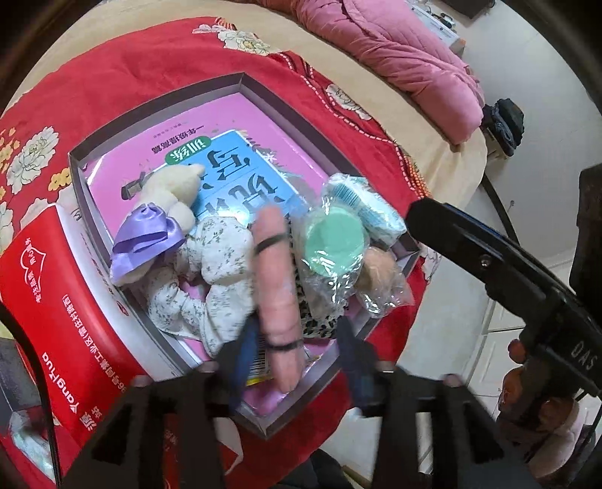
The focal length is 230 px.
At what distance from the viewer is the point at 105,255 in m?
0.127

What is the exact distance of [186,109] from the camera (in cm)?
19.8

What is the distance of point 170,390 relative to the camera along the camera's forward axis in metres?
0.068

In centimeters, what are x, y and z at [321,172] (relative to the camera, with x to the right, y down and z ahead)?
(2.5, -10.0, 24.0)

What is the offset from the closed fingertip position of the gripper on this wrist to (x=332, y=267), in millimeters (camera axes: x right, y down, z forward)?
(20, -32, 2)

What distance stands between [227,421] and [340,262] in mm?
119

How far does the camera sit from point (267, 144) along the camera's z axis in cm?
22.5

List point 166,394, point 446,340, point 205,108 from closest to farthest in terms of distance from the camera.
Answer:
point 166,394 < point 205,108 < point 446,340

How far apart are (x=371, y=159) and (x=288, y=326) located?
252mm

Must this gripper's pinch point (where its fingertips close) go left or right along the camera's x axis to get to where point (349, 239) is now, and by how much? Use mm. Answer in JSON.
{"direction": "right", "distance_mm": 31}

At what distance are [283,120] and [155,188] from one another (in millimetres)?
169

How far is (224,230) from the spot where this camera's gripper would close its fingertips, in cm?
7.4

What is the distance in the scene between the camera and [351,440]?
68.9 cm

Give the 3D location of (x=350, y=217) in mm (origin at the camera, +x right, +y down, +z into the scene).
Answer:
(31, -28, 135)

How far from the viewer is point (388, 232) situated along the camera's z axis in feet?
0.576

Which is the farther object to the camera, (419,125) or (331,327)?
(419,125)

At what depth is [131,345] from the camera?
84 millimetres

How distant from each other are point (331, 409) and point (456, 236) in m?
0.182

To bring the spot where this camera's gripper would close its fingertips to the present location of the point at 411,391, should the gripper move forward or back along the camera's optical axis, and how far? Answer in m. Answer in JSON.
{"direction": "back", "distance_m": 0.066}

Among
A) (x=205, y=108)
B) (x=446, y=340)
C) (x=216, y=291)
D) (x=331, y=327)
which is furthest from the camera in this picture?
(x=446, y=340)

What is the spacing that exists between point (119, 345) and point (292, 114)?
0.853 feet

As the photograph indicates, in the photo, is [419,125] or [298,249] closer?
[298,249]

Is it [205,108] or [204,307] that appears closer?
[204,307]

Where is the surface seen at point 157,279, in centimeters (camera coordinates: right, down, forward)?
(-9.3, 1.1, 13.1)

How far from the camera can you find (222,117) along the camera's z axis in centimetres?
21.4

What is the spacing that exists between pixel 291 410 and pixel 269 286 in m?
0.100

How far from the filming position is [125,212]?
0.157m
